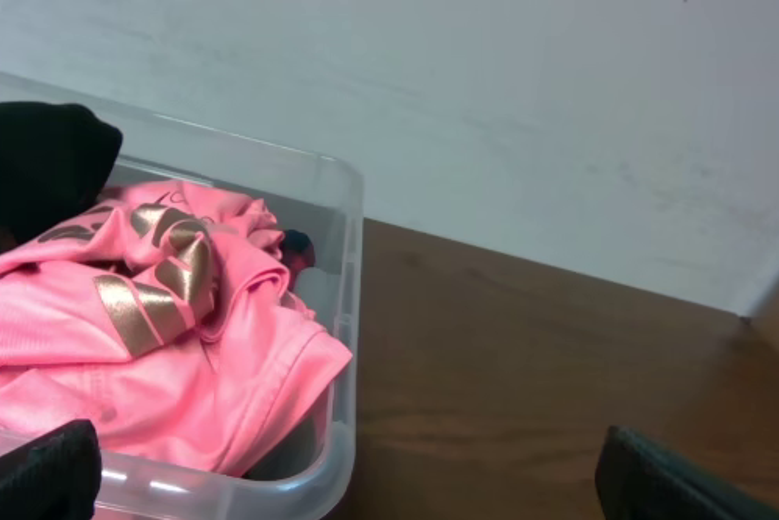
gap fingertips the pink shirt at (133,359) (centimeters) ... 9.2
